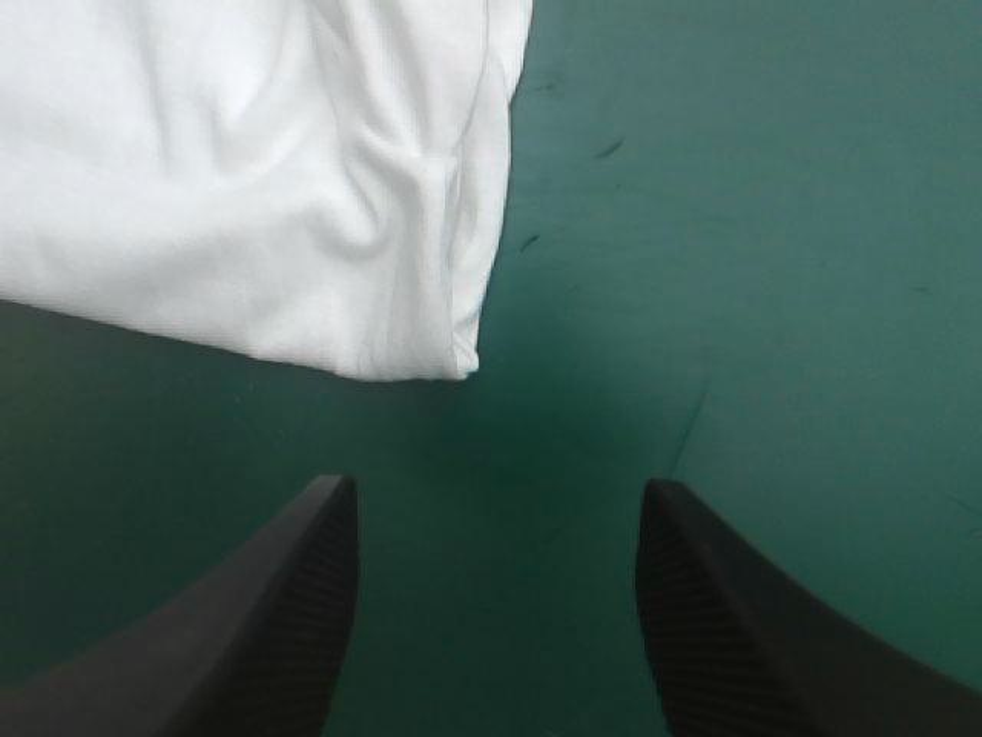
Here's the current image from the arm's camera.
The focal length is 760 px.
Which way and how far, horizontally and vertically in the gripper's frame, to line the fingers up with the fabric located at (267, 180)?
Left: 5.8 centimeters, up: 4.1 centimeters.
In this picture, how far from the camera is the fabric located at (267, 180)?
Approx. 19.3 centimeters.
